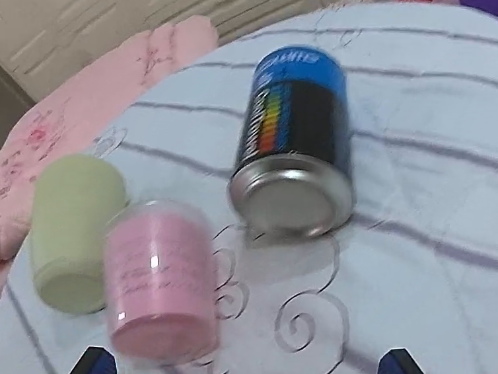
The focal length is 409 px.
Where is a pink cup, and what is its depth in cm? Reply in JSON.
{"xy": [162, 285], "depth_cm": 18.6}
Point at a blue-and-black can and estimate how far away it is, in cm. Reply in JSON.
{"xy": [294, 140], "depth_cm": 18.5}
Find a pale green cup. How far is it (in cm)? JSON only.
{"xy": [70, 236], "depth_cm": 25.0}
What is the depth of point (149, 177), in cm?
33.9
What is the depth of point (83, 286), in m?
0.253
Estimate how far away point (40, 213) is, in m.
0.272
